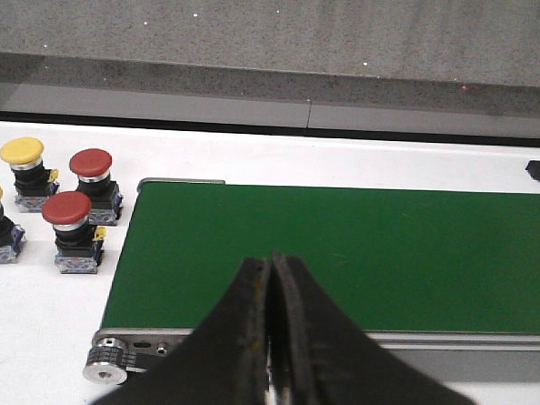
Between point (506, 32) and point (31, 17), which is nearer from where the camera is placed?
point (31, 17)

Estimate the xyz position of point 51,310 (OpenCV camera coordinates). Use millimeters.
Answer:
(-186, 92, 385)

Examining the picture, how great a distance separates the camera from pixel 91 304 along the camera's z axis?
15.47 inches

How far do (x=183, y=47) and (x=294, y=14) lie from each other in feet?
0.677

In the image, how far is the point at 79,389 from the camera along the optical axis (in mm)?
341

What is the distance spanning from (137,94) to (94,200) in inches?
7.17

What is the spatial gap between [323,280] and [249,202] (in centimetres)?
10.1

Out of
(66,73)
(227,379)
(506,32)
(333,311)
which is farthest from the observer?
(506,32)

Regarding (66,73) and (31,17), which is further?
(31,17)

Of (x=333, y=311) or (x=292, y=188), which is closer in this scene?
(x=333, y=311)

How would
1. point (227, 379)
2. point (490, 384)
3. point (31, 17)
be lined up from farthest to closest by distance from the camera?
point (31, 17) > point (490, 384) > point (227, 379)

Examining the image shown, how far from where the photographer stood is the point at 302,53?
0.572 m

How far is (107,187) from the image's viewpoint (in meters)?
0.440

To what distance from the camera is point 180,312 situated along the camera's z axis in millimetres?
316

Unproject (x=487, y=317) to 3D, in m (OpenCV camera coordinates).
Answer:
(0.158, 0.083, 0.331)

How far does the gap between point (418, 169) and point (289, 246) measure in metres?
0.272

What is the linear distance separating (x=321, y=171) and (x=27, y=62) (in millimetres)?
374

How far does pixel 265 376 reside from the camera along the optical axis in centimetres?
7.8

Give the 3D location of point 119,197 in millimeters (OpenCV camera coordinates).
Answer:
(-156, -6, 463)

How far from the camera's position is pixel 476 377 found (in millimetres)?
372

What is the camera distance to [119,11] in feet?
2.054

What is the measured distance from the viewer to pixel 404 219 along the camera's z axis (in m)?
0.400

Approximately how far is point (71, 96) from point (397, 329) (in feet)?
1.556
